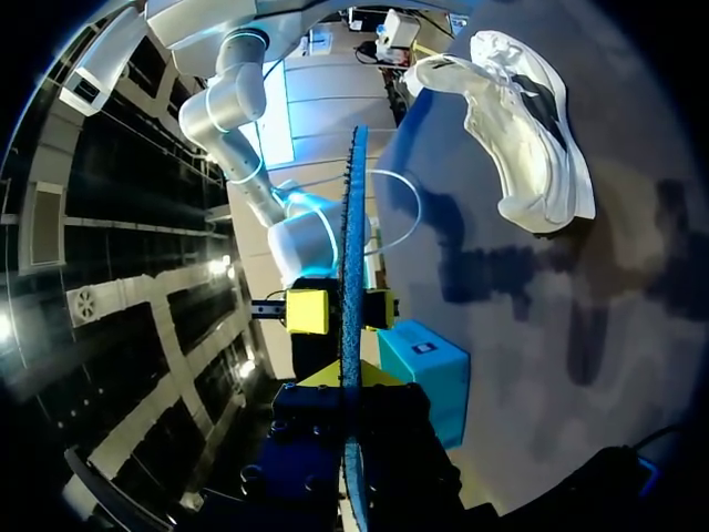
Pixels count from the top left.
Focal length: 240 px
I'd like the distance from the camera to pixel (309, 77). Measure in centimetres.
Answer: Approximately 191.1 centimetres.
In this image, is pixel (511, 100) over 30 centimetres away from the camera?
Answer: No.
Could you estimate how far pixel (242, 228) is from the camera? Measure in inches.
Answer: That's 84.6 inches.
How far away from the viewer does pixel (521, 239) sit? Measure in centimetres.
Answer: Approximately 27.9 centimetres.
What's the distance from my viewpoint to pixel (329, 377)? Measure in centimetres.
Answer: 9.2 centimetres from the camera.
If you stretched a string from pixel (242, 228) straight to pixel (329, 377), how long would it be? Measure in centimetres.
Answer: roughly 238.2 centimetres
